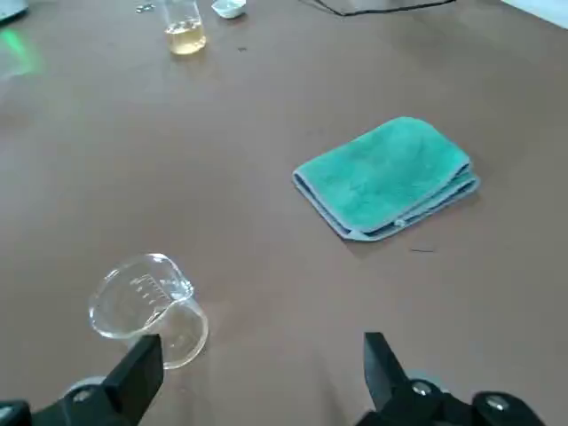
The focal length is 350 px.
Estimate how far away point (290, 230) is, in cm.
32.5
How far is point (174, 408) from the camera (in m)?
0.238
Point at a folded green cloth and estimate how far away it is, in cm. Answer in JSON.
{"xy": [388, 176], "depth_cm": 33.0}
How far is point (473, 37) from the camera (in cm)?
51.3
